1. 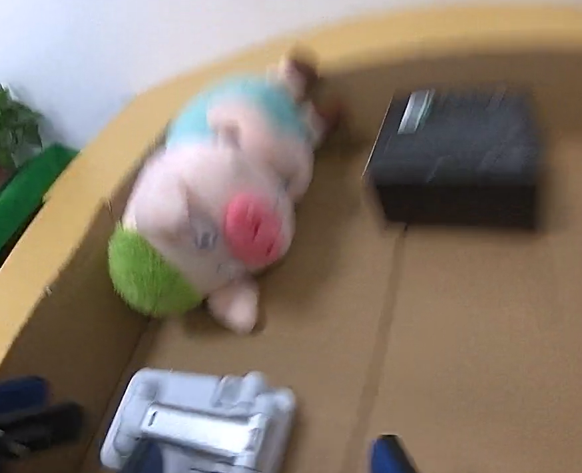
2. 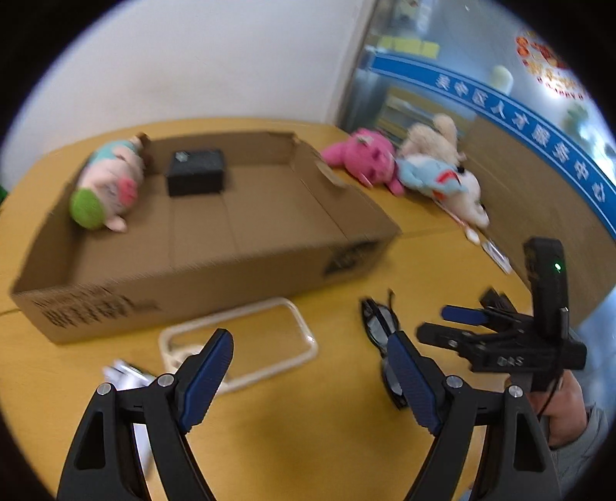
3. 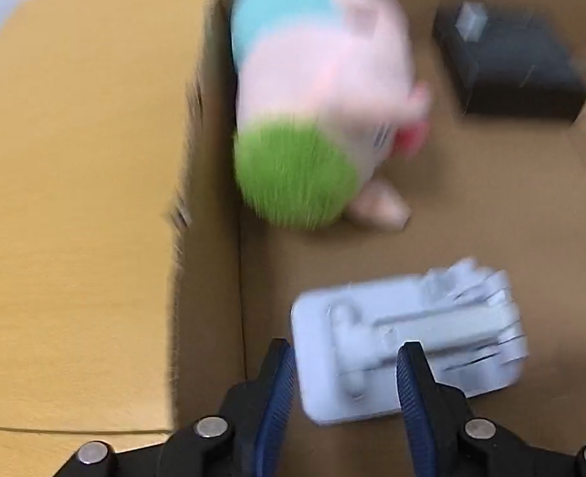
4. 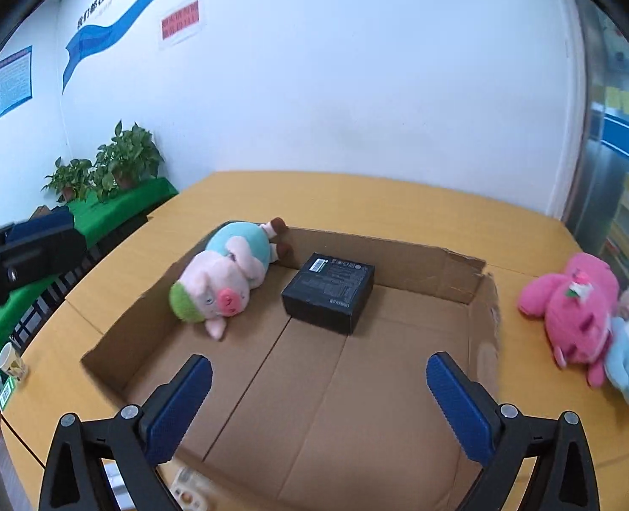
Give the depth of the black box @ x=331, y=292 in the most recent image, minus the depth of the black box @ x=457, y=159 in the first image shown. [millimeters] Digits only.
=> 131
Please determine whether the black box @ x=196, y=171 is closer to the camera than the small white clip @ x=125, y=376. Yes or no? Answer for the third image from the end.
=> No
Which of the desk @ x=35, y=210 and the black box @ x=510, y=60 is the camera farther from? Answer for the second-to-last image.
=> desk
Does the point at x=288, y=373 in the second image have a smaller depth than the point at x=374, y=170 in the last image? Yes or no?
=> Yes
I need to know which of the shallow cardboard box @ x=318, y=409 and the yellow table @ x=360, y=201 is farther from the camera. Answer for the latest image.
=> yellow table
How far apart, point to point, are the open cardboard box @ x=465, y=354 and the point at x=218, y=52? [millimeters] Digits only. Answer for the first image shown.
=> 859
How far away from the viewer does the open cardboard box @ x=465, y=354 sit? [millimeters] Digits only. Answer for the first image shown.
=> 176
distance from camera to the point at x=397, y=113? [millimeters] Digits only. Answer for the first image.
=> 266
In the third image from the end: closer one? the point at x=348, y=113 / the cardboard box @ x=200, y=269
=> cardboard box @ x=200, y=269
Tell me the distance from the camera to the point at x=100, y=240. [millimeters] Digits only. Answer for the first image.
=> 249
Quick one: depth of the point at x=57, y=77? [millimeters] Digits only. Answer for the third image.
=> 391
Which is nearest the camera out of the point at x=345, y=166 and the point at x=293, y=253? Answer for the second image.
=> point at x=293, y=253
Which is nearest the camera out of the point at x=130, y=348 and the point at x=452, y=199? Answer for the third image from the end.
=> point at x=130, y=348
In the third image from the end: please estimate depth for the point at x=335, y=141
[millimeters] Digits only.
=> 812
